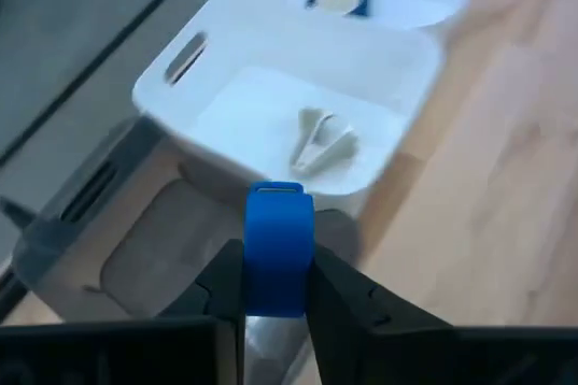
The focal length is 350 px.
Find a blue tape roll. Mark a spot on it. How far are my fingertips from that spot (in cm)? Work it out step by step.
Where the fingertips would meet: pixel (281, 255), depth ≈ 11.0 cm
Blue tape roll: pixel (279, 219), depth ≈ 9.0 cm
Ahead = object depth - fingertip depth = 9.0 - 11.0 = -2.0 cm
Right of the fingertips ≈ -0.2 cm
Down from the fingertips ≈ -1.3 cm
Straight-line distance = sqrt(ahead^2 + right^2 + down^2) = sqrt((-2.0)^2 + (-0.2)^2 + (-1.3)^2) = 2.4 cm
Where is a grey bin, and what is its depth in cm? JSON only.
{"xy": [121, 260], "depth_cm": 29.4}
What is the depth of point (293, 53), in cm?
31.7
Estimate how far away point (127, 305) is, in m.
0.275
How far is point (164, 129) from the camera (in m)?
0.275
